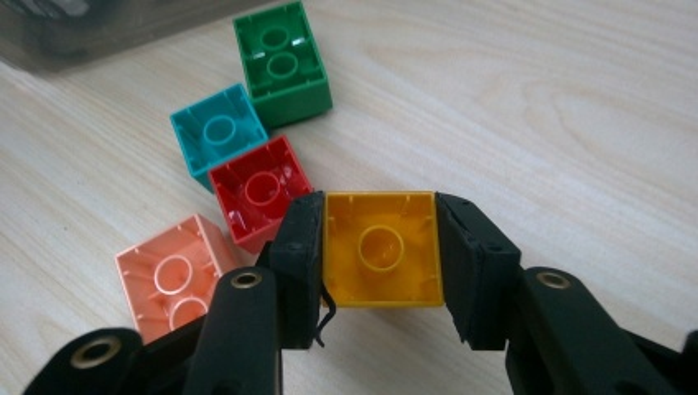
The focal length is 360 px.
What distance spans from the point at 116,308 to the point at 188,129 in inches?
3.01

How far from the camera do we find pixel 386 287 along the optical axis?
90 mm

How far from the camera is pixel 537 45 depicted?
0.169 metres

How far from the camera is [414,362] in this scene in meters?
0.124

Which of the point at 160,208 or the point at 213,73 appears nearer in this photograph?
the point at 160,208

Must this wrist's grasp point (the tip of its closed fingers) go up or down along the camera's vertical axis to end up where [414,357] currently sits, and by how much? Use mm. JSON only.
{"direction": "down", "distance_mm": 49}

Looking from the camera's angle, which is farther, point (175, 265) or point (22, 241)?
point (22, 241)

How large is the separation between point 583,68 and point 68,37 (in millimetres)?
260

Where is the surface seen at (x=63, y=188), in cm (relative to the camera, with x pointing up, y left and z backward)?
(0.4, 13.0, -16.2)

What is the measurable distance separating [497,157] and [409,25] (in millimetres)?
83

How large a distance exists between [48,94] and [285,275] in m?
0.193

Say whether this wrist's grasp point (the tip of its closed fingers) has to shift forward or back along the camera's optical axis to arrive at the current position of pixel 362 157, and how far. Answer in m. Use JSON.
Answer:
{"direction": "forward", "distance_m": 0.042}

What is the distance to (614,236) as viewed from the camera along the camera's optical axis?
0.133 metres

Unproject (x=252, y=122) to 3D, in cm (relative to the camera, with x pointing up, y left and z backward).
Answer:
(3.0, 3.9, -14.6)

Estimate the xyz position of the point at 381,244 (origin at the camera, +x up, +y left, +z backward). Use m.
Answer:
(-0.012, -0.008, -0.092)

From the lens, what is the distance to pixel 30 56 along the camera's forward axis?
0.590 feet

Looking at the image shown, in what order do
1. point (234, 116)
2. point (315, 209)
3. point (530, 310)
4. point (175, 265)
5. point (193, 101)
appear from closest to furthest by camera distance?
point (530, 310), point (315, 209), point (175, 265), point (234, 116), point (193, 101)

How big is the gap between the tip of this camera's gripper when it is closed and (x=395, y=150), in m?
0.051

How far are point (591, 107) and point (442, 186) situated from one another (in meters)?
0.076

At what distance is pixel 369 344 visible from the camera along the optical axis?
12.7 cm

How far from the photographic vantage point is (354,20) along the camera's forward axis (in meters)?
0.184

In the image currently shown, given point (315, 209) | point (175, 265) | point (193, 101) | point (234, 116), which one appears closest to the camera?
point (315, 209)

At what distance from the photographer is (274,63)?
15.0 cm

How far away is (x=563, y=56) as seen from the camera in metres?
0.165

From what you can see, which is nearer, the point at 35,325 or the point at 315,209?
the point at 315,209

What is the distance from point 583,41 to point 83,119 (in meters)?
0.245

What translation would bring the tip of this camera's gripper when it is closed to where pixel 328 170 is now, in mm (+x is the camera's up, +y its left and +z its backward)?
(18, 17, -41)
